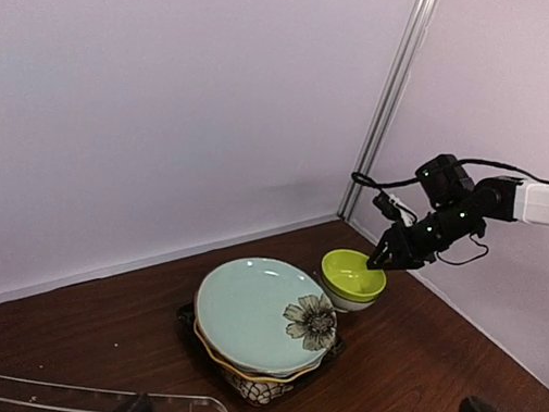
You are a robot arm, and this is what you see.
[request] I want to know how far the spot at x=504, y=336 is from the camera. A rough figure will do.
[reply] Roughly 65 cm
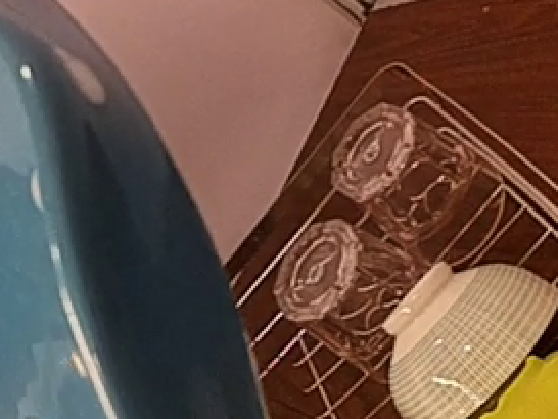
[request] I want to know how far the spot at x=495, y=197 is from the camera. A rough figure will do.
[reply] Roughly 44 cm
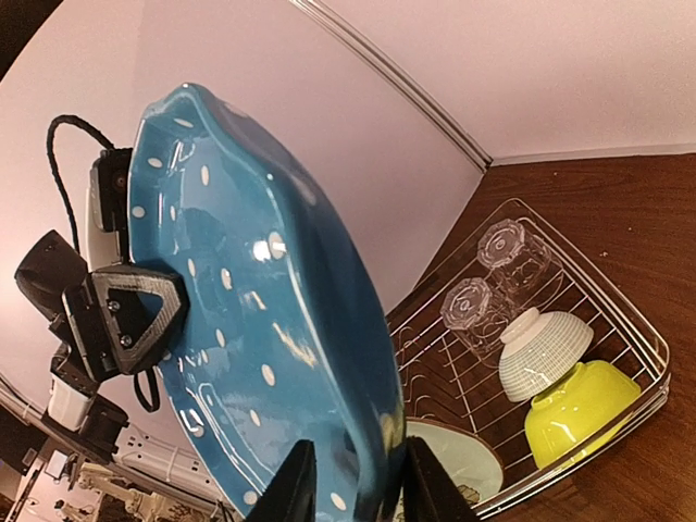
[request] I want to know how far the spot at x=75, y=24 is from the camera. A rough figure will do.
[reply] Roughly 47 cm
